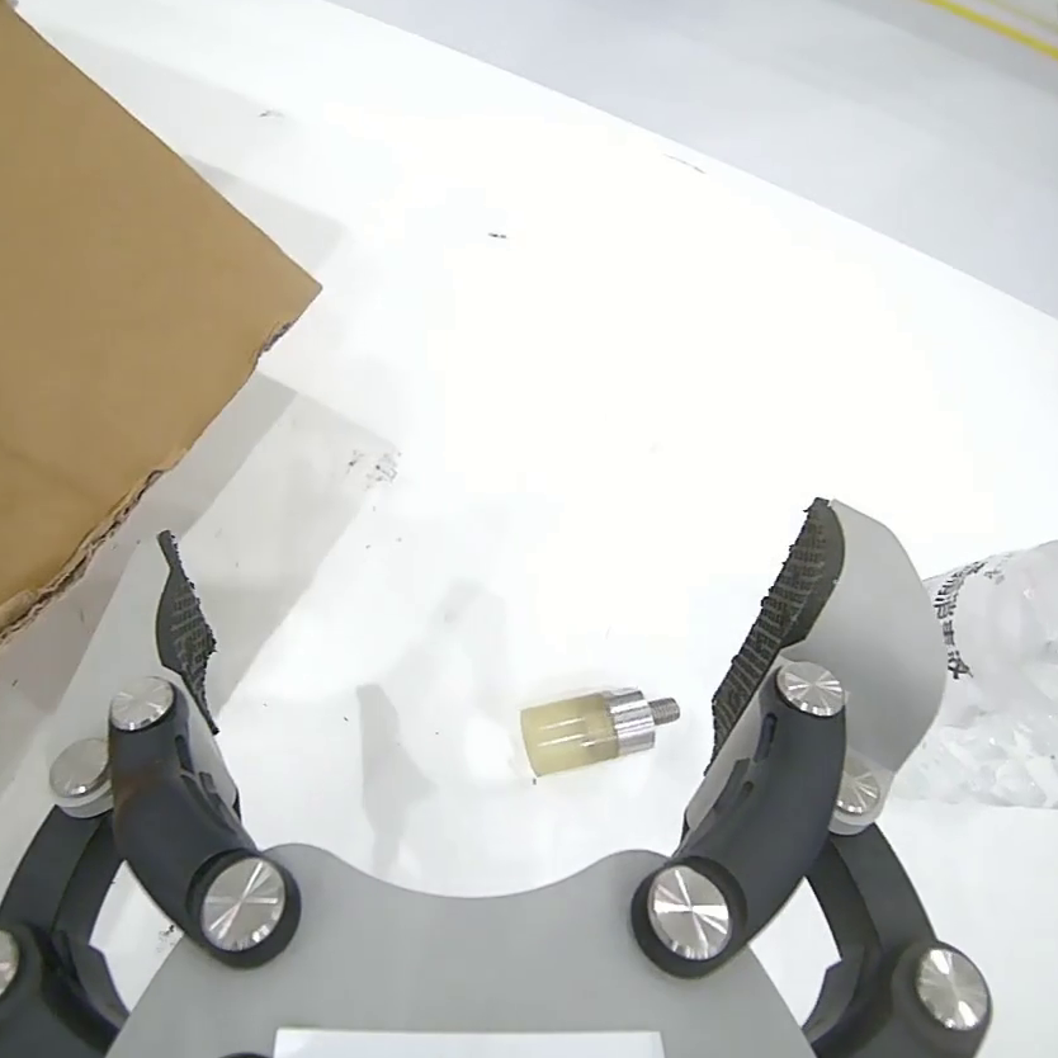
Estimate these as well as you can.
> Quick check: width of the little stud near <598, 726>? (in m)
0.026m
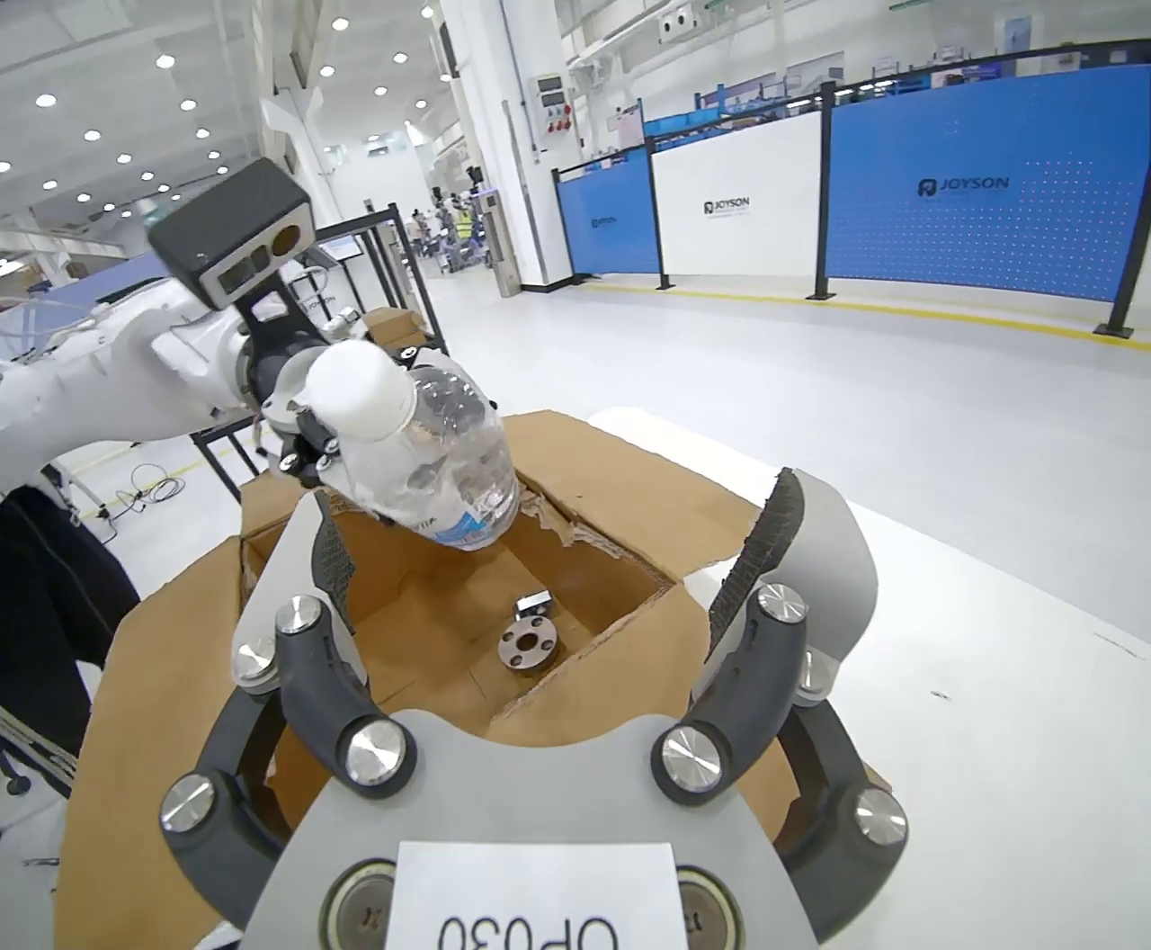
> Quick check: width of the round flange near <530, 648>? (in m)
0.055m
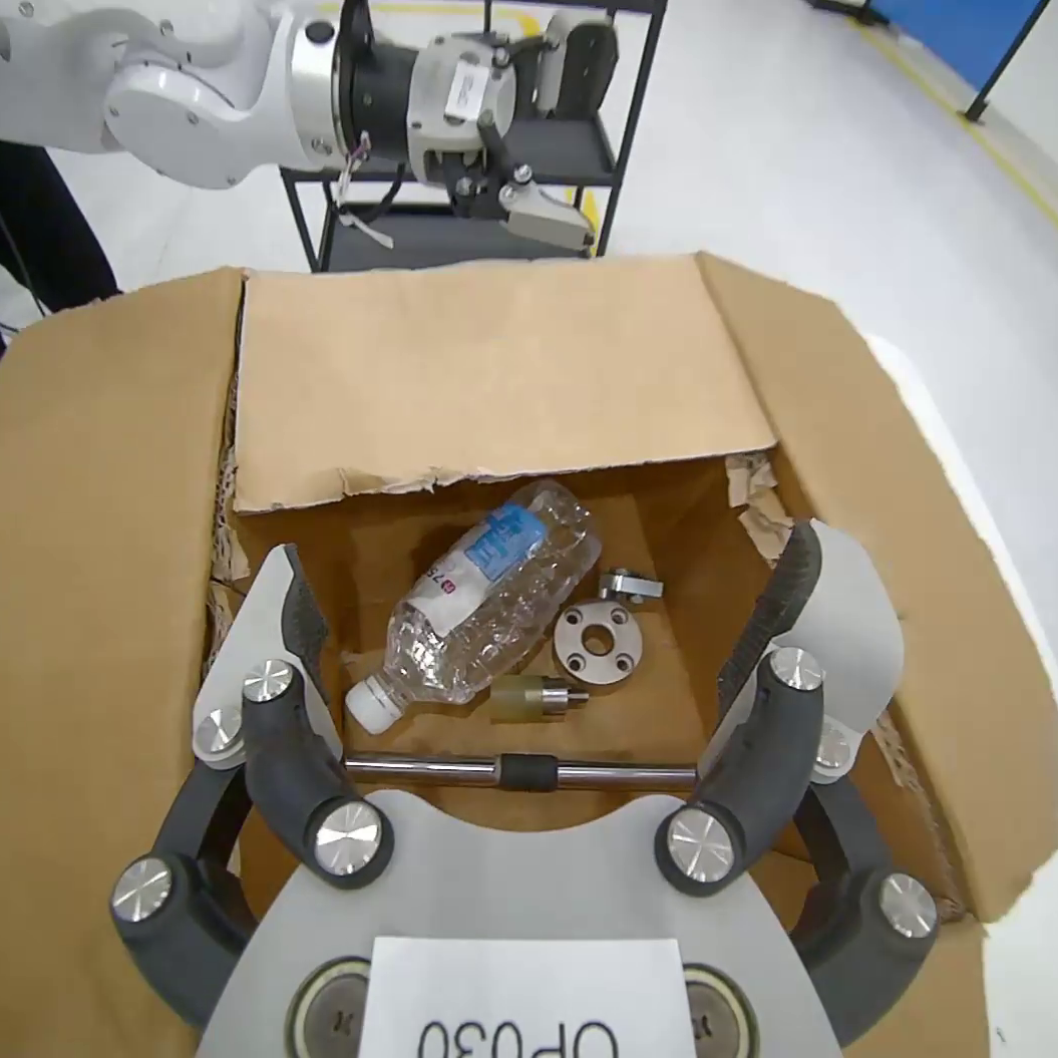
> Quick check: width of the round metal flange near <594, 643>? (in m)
0.059m
